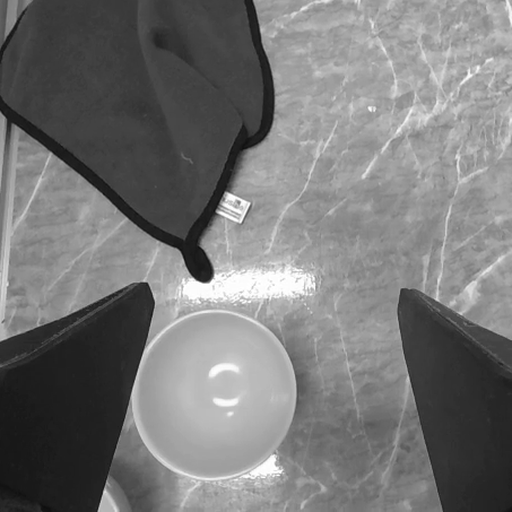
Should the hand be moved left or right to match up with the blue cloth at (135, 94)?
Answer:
left
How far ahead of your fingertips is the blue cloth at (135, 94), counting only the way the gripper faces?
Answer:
around 27.6 cm
